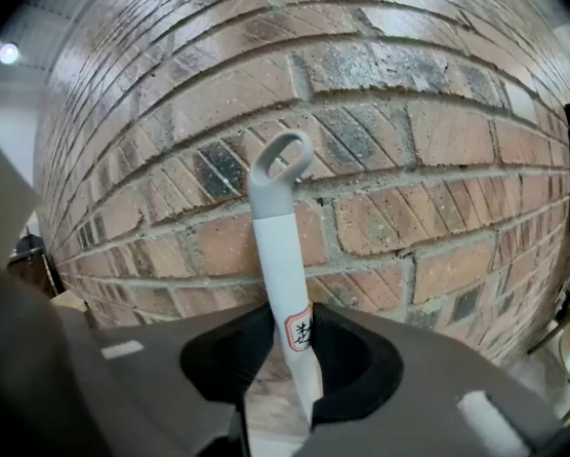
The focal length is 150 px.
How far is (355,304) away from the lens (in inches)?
4.75

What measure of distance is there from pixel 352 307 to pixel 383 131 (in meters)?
0.142

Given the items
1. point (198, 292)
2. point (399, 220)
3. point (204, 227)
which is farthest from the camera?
point (198, 292)

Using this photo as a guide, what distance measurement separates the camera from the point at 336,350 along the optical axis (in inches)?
2.70

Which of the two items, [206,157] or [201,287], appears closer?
[206,157]

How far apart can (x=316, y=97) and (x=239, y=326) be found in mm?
146

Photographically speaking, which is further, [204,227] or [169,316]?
[169,316]

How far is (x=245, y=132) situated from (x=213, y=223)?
7.4 centimetres

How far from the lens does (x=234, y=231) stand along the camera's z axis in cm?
12.1

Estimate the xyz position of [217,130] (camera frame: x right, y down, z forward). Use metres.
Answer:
(-0.052, -0.074, 0.103)

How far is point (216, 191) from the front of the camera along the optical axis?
4.54 inches

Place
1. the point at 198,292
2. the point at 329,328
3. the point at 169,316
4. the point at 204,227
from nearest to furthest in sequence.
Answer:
the point at 329,328
the point at 204,227
the point at 198,292
the point at 169,316

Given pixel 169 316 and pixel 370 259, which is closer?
pixel 370 259

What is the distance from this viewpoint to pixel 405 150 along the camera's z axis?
0.279ft

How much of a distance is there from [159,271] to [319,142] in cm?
20.7

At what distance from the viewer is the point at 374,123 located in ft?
0.277

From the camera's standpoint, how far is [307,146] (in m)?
0.070

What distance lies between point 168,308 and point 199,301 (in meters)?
0.068

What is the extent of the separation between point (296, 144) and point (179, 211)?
114mm

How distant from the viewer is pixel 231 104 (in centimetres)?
9.7

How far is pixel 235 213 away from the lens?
11.7 cm

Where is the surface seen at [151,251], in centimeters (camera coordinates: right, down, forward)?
(-15.1, 2.5, 14.6)

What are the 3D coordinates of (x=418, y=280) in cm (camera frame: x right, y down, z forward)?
(11.7, 4.7, 10.6)
